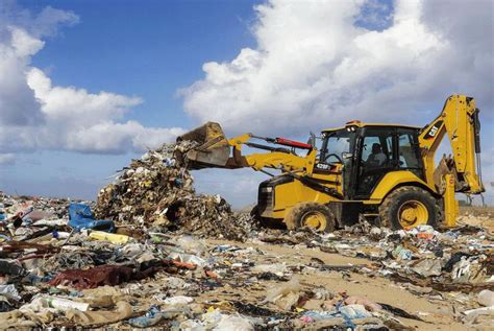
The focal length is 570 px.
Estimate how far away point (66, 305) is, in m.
4.746
